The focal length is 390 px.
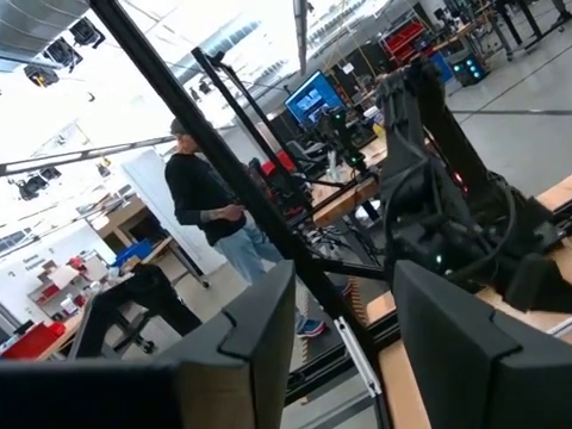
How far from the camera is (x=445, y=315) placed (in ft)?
0.240

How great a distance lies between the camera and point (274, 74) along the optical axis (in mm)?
5075

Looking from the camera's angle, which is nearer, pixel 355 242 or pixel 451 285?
pixel 451 285

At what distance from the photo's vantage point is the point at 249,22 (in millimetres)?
4741

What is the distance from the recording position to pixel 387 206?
44.4cm

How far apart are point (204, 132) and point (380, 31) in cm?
516.5

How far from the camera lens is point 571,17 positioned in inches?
191.47

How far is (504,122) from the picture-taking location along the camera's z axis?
12.609ft

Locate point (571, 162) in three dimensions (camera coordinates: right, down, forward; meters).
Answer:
(1.938, -0.352, 2.473)

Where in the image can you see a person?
[212, 209]

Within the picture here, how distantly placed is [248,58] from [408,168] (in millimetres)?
4942

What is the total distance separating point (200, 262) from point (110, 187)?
5.249 feet

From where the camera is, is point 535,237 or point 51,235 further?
point 51,235

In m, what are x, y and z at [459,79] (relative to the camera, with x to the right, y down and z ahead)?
(2.608, -2.034, 5.600)

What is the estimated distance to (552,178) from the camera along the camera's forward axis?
2474 mm

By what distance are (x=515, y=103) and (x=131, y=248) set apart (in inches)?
195.37

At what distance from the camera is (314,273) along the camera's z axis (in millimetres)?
720
